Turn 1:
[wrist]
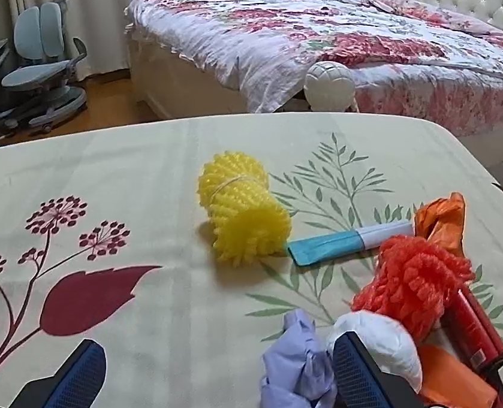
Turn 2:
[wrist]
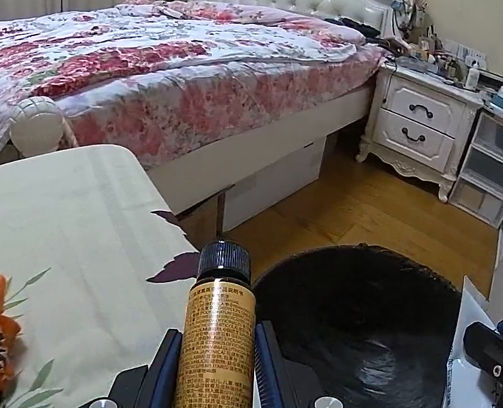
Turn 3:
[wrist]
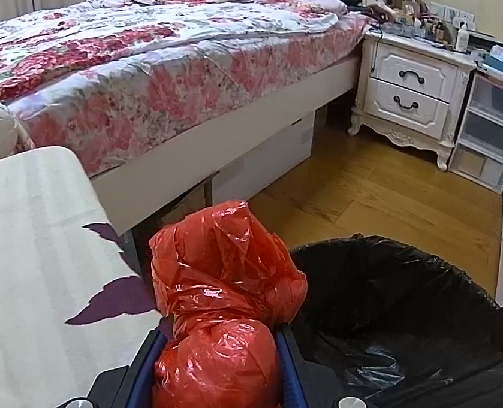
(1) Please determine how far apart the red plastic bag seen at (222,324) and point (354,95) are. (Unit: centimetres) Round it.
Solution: ~188cm.
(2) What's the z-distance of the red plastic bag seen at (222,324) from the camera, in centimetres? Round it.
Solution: ~10cm.
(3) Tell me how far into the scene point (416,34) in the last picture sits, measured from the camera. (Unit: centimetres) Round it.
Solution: ~153cm.
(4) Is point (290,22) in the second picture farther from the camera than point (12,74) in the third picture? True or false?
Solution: True.
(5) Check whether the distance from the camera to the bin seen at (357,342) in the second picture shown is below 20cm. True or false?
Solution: False.
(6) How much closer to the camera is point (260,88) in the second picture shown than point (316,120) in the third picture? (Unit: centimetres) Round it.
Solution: 66cm.
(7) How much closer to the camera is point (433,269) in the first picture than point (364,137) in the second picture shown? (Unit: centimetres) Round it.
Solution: 168cm.
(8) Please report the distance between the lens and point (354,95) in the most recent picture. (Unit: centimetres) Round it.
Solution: ~179cm.
